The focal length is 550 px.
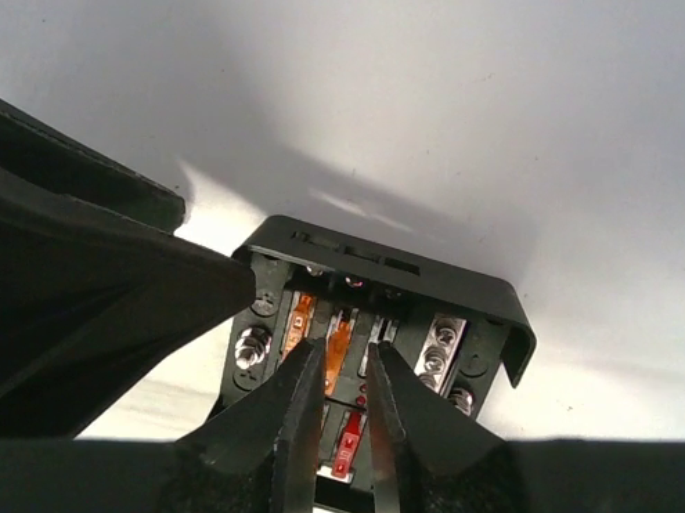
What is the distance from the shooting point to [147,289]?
0.122 meters

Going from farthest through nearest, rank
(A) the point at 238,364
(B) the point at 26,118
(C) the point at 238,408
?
(A) the point at 238,364 → (B) the point at 26,118 → (C) the point at 238,408

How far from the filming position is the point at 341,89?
0.161 meters

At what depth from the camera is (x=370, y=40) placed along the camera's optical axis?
0.155 meters

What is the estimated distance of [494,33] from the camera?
0.494 ft

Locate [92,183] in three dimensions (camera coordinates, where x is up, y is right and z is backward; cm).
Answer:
(2.0, -6.9, -15.2)

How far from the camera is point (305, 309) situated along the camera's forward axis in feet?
0.518

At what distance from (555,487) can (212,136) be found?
0.158 m

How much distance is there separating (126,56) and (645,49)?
0.148 meters

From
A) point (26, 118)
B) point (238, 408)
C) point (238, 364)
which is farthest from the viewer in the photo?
point (238, 364)

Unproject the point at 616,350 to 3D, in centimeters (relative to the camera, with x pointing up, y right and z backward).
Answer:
(-3.2, 9.3, -17.9)

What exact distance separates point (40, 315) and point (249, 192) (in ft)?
0.269

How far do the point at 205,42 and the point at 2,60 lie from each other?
0.066 metres

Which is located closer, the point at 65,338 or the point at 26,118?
the point at 65,338

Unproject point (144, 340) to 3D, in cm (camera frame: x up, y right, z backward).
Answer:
(-2.0, -4.8, -13.1)

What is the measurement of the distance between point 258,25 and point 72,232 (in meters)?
0.089

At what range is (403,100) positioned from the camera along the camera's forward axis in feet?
0.524

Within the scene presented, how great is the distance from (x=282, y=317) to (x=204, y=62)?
0.079m

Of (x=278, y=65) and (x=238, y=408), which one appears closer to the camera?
(x=238, y=408)

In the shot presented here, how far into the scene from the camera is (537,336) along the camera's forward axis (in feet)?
0.593

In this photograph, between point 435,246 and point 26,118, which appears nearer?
point 26,118

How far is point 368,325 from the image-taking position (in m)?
0.158

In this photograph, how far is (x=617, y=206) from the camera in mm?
162
